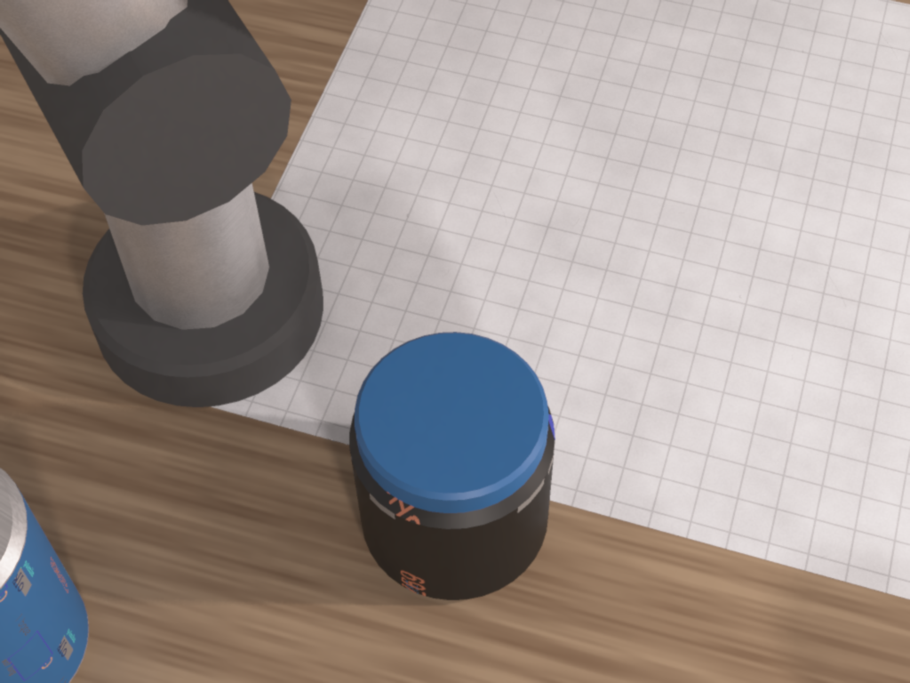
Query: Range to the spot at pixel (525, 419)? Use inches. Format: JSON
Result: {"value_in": 22.4}
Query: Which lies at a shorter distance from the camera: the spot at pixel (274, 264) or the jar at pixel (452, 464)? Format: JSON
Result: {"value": "jar at pixel (452, 464)"}
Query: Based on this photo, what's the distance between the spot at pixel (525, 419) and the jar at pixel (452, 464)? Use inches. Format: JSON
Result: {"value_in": 1.4}
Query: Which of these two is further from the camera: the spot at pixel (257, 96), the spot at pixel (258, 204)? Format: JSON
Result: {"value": "spot at pixel (258, 204)"}
